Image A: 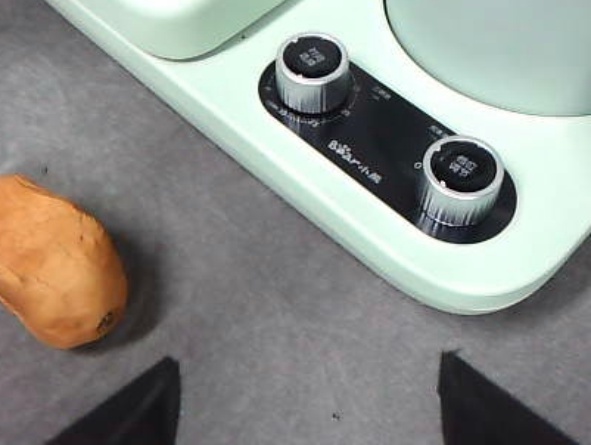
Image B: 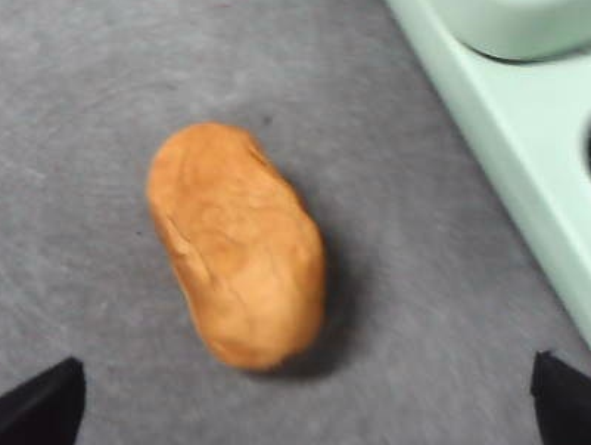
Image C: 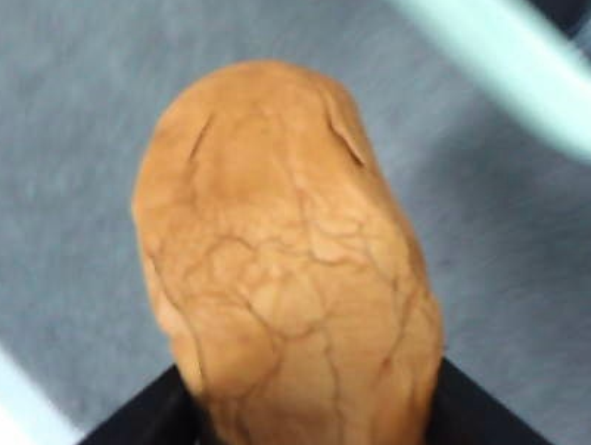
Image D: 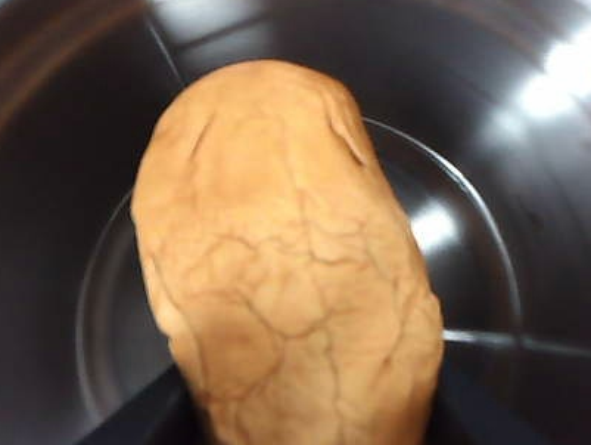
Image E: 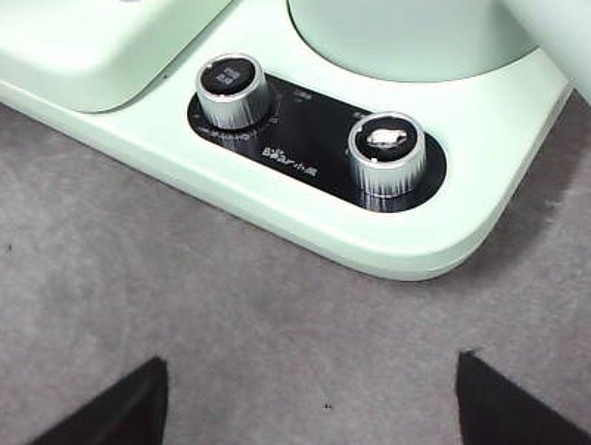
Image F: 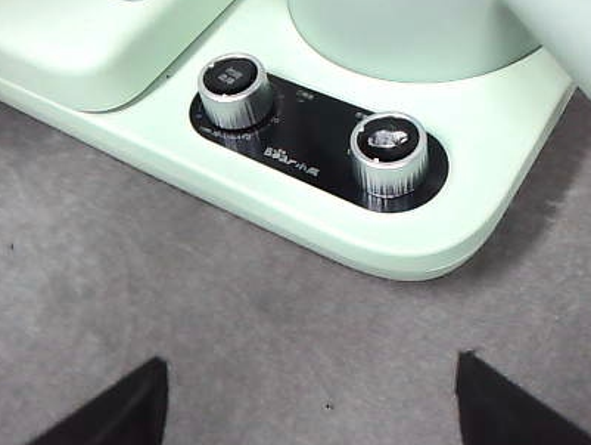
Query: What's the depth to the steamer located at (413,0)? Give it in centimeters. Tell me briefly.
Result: The depth of the steamer located at (413,0) is 28.2 centimetres.
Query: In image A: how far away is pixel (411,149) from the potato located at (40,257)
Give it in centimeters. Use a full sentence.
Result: The Euclidean distance from the potato located at (40,257) to pixel (411,149) measures 16.4 centimetres.
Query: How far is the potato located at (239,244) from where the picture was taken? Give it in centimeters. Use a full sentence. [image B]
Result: The scene depth at the potato located at (239,244) is 21.7 centimetres.
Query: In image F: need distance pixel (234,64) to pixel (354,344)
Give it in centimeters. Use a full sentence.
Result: The vector from pixel (234,64) to pixel (354,344) has a length of 14.4 centimetres.
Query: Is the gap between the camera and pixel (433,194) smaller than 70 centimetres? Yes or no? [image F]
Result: Yes.
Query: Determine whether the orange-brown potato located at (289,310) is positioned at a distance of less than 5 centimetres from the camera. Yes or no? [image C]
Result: No.
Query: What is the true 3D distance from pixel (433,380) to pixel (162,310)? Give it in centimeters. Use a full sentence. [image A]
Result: A straight line from pixel (433,380) to pixel (162,310) would be 12.9 centimetres long.
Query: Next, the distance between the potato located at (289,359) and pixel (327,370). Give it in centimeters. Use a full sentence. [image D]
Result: The segment joining the potato located at (289,359) and pixel (327,370) has a length of 0.6 centimetres.
